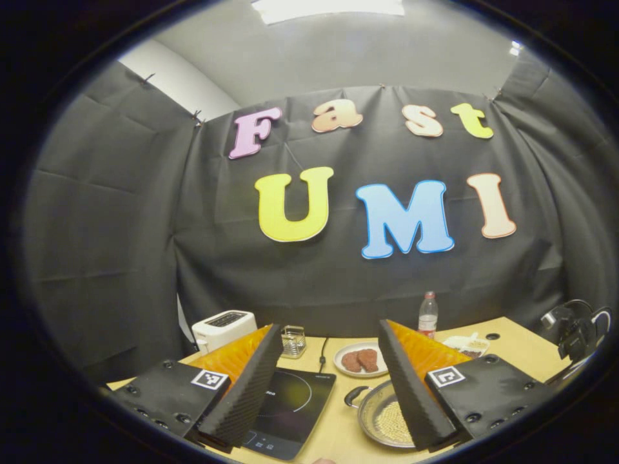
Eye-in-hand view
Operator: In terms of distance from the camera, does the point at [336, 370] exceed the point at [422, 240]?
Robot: no
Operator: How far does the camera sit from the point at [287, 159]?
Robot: 0.871 metres
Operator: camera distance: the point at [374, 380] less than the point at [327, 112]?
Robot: yes
